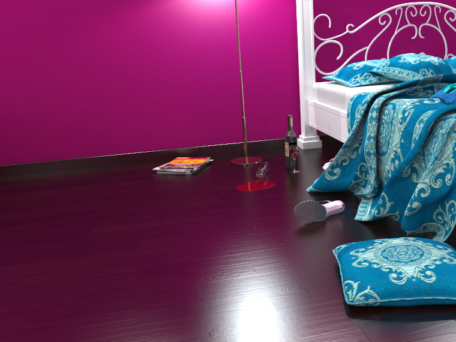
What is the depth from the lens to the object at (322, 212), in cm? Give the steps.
Edges: (294, 209), (344, 209)
Actual size across the view ≈ 21.5 cm
Apparent size = 344 - 294 = 50 px
Focal length ≈ 530 px
Depth = focal length · actual size / apparent size = 530 · 21.5 / 50 = 227.9 cm
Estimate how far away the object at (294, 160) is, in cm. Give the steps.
Edges: (293, 144), (294, 173)
Actual size across the view ≈ 16.6 cm
Apparent size = √((294 - 293)² + (173 - 144)²) = 29 px
Depth = focal length · actual size / apparent size = 530 · 16.6 / 29 = 303.4 cm
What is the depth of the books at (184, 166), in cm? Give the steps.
Edges: (152, 169), (212, 159)
Actual size across the view ≈ 37.5 cm
Apparent size = √((212 - 152)² + (169 - 159)²) = 61 px
Depth = focal length · actual size / apparent size = 530 · 37.5 / 61 = 325.8 cm
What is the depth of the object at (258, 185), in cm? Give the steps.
Edges: (236, 189), (274, 182)
Actual size across the view ≈ 20.2 cm
Apparent size = √((274 - 236)² + (189 - 182)²) = 39 px
Depth = focal length · actual size / apparent size = 530 · 20.2 / 39 = 274.5 cm
